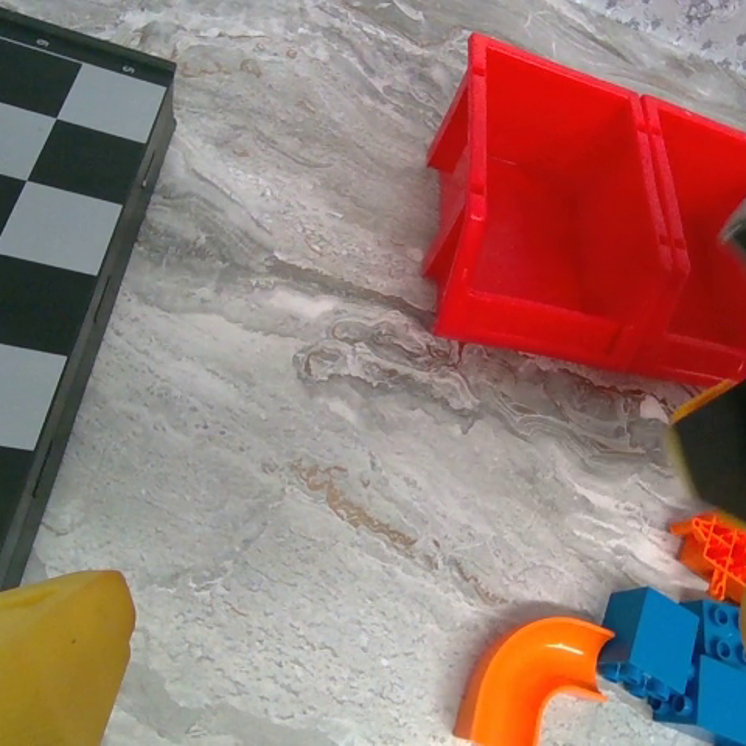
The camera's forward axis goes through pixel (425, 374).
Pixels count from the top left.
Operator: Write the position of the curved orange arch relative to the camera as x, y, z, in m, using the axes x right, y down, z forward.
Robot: 0.058, 0.135, 0.287
